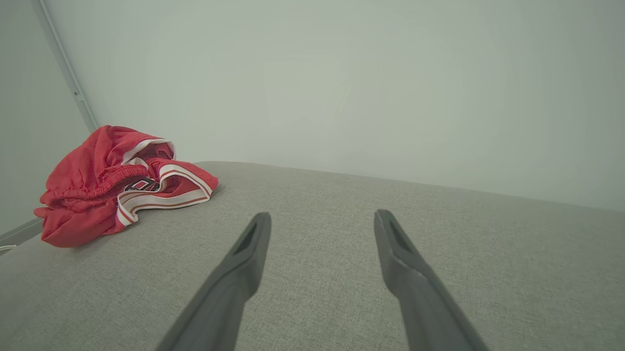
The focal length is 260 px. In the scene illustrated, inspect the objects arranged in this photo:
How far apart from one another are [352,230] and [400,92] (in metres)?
0.36

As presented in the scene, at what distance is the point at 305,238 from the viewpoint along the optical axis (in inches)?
11.77

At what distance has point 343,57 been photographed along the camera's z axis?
1.850 ft

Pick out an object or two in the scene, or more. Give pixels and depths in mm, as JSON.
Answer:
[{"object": "garment", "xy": [89, 196], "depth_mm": 353}]

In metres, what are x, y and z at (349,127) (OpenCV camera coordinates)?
(0.087, -0.114, 0.619)

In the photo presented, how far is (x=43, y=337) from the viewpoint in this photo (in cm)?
22.3

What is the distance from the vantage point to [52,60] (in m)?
0.92

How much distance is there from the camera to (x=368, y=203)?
14.24 inches

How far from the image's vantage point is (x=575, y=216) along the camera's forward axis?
0.30 metres

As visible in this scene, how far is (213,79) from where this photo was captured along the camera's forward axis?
2.432ft

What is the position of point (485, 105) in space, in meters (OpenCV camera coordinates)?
(0.318, -0.130, 0.470)

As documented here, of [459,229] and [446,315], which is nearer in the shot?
[446,315]

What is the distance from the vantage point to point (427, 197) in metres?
0.37

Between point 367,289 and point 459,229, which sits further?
point 459,229

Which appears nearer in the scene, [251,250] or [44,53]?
[251,250]

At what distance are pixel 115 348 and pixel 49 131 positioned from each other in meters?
1.12

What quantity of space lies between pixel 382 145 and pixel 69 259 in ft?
1.89

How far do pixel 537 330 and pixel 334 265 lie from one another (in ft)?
0.56
